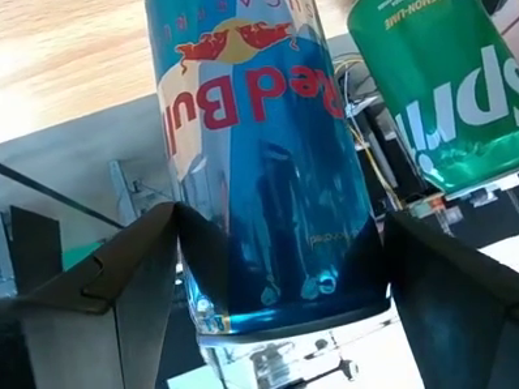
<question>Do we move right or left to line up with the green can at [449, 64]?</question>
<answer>Right.</answer>
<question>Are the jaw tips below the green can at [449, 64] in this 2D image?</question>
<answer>Yes.</answer>
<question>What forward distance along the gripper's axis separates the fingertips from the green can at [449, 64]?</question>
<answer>About 10.8 centimeters.</answer>
